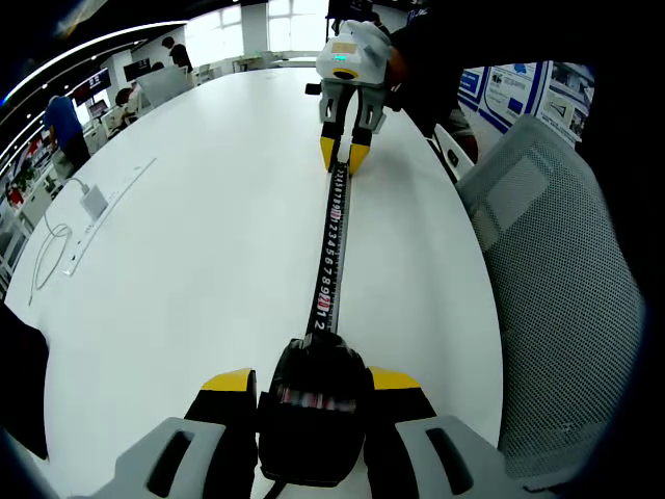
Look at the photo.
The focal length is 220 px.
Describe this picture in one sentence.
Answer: Two grippers hold a black tape measure stretched out over a white table, with a mesh chair on the right and people in the background of a bright room.
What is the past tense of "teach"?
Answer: Taught
How far from the camera would you say the spot at pixel <339, 226> is? Round it. Write numbers in words.
Answer: Twenty-three centimetres
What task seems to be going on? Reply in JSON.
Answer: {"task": "pulling out a tape measure with two grippers"}
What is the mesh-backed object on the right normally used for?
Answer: It is a chair, used for sitting on.
For this image, determine the depth of the spot at pixel <354, 334>. Round it. Write numbers in words.
Answer: Seventeen centimetres
Are the camera and the black tape measure case near <312, 400> separated by more than 20 centimetres? Answer yes or no.
Answer: No
